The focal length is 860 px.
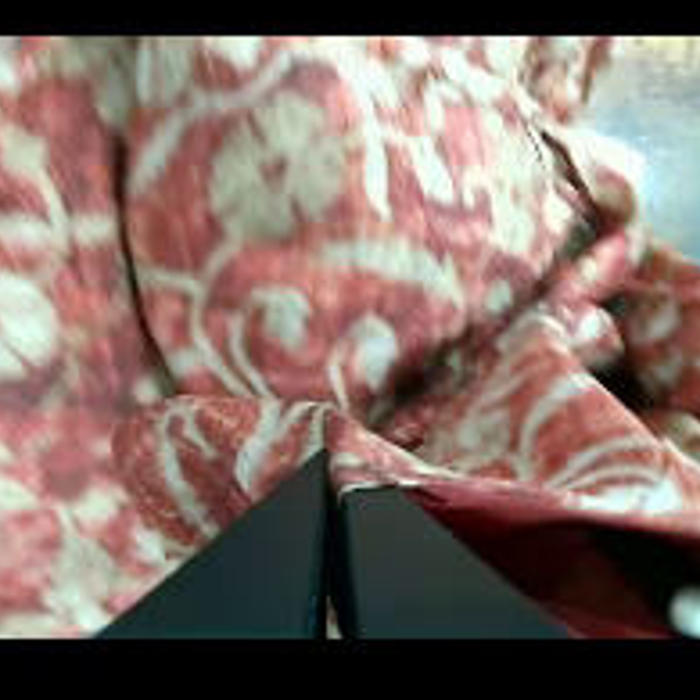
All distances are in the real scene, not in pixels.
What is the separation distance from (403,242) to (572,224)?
0.143 m

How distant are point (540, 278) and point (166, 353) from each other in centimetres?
17.5

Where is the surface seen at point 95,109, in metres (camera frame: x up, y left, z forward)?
(0.084, 0.089, 0.296)

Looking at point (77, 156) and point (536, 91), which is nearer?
point (77, 156)

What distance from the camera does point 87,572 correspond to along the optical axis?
32.3 cm

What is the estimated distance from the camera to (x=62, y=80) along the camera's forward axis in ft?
0.952

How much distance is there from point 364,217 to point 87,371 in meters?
0.113

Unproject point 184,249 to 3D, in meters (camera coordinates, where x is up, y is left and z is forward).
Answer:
(0.035, 0.057, 0.298)

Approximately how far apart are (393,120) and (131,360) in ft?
0.426

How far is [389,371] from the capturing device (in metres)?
0.332

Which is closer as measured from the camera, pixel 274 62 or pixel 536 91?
pixel 274 62

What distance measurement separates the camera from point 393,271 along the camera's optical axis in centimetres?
31.5

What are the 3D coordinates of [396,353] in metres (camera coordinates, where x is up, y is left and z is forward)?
(-0.001, -0.018, 0.331)

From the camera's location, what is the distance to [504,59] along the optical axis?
0.372 m

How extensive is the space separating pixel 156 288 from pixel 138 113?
0.061m

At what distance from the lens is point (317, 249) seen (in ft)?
0.988

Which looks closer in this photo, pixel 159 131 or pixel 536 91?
pixel 159 131

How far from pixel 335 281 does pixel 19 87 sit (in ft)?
0.409

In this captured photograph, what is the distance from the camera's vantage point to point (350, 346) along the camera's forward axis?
318 mm

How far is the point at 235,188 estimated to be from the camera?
11.40 inches

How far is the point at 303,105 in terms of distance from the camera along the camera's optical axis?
11.33 inches
